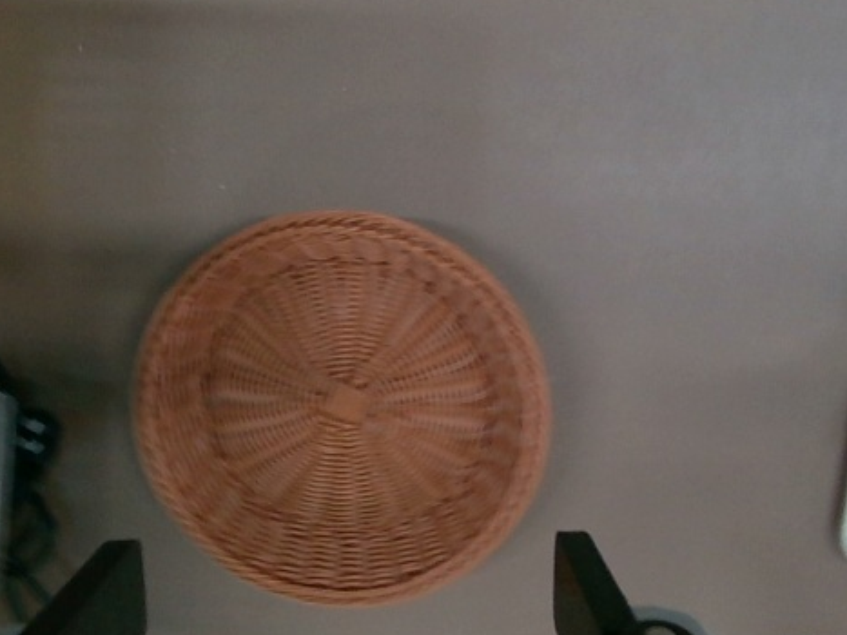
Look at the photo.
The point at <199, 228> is 0 centimetres above the table.
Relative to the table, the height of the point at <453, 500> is 2 centimetres.
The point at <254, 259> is 4 centimetres above the table.
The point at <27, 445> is 3 centimetres above the table.
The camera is 53 centimetres above the table.
